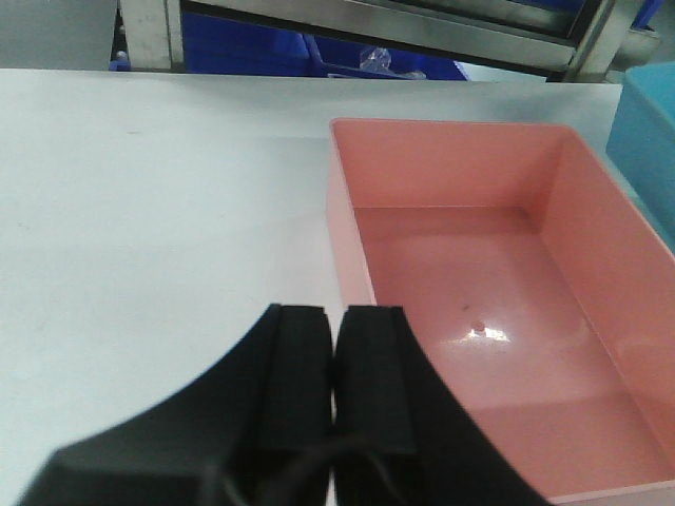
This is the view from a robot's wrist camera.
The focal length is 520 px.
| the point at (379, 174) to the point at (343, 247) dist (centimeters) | 10.8 |
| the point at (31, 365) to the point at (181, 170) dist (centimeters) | 21.5 |
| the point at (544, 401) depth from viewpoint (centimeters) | 38.5 |
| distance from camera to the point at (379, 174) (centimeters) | 47.4 |
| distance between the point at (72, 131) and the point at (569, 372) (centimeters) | 48.4 |
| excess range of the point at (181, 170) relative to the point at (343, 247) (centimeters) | 10.2 |
